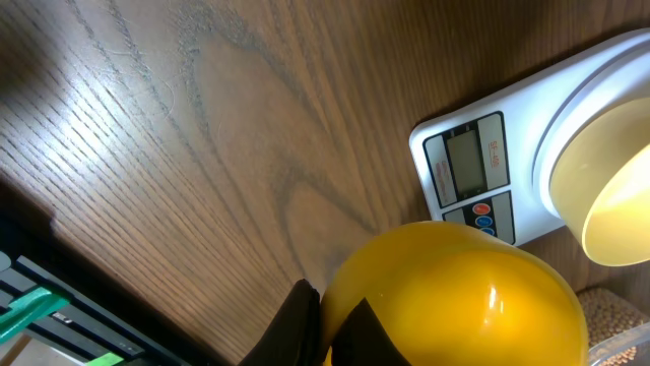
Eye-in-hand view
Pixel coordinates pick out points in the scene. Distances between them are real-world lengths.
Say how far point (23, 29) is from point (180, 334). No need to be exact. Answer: around 257mm
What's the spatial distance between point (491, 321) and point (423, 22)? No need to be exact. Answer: around 169mm
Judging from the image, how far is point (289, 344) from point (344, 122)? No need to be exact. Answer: around 176mm
